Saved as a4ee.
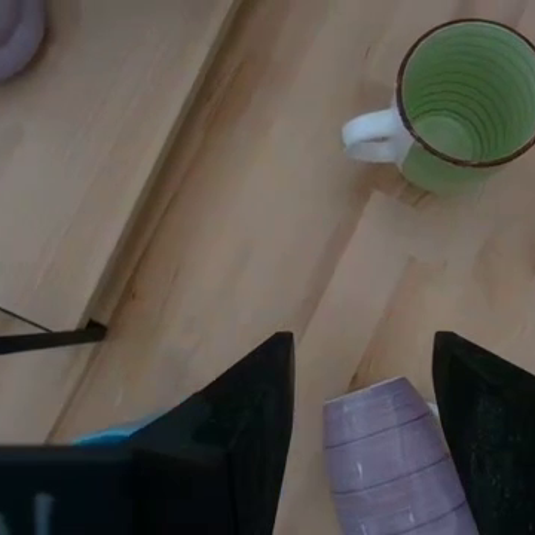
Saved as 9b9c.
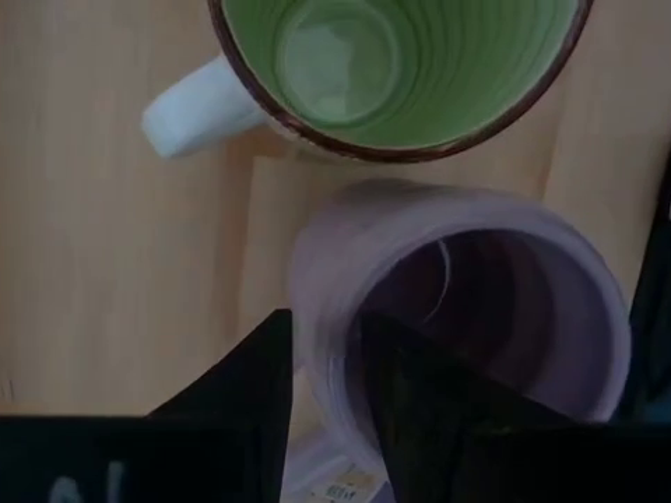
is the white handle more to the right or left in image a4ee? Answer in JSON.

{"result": "right"}

